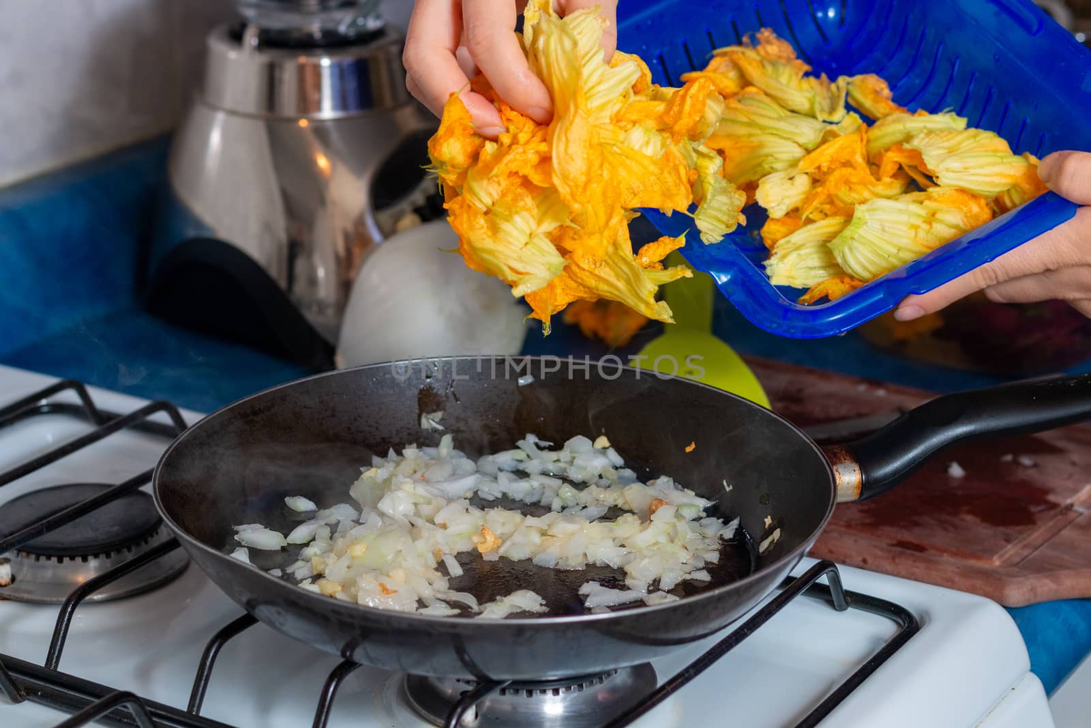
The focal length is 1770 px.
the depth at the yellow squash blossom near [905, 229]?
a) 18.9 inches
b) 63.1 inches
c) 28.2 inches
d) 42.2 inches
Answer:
c
